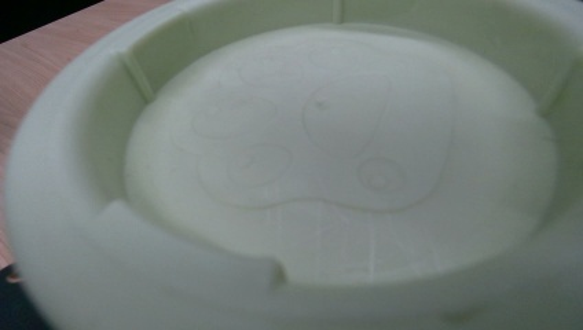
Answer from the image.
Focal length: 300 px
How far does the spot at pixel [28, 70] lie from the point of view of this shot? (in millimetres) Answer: 364 mm.
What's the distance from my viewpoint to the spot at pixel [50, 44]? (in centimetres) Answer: 41.1 cm.
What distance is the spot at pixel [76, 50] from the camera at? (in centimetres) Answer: 39.1 cm.
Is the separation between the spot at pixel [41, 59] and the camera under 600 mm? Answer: Yes.
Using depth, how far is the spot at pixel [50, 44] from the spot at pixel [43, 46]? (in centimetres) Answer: 1.0 cm.
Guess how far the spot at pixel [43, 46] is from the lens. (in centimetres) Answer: 41.1 cm.
